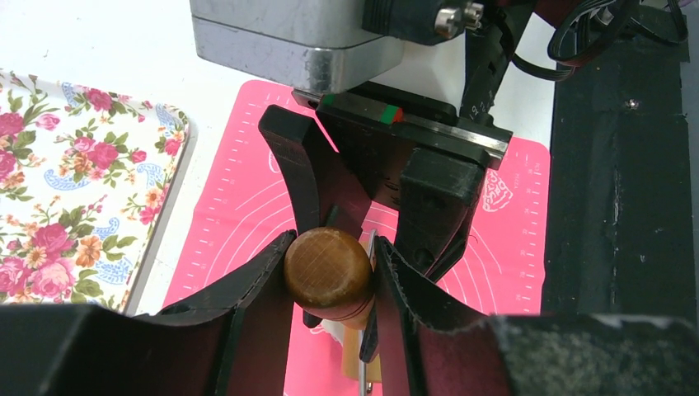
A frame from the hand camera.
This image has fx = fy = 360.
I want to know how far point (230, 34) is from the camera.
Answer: Around 7.6 cm
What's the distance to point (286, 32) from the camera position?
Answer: Around 6.9 cm
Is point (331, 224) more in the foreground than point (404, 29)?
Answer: No
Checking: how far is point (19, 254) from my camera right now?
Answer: Around 28.5 cm
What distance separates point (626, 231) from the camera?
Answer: Around 31.7 cm
